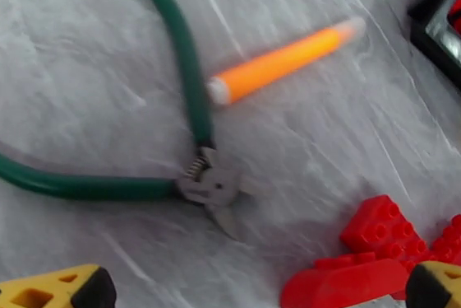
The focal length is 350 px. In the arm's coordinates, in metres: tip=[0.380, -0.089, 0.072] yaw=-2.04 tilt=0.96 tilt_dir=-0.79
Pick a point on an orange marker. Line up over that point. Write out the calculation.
Orange marker: pixel (281, 64)
Spot straight below the gripper: (205, 275)
Error right in the image ≈ 0.033 m
Error up in the image ≈ 0.113 m
Image right, in the arm's axes = (cos(yaw), sin(yaw)) = (cos(-2.04), sin(-2.04)) = (-0.452, -0.892)
Image up, in the arm's axes = (-sin(yaw), cos(yaw)) = (0.892, -0.452)
Move = error right * image right + error up * image up = 0.033 * (-0.452, -0.892) + 0.113 * (0.892, -0.452) = (0.086, -0.081) m
New position = tip + move = (0.380, -0.089) + (0.086, -0.081) = (0.466, -0.170) m
Length of the move = sqrt(0.086^2 + (-0.081)^2) = 0.118 m
Lined up already (within 0.02 m)? 0.118 >= 0.02, so no
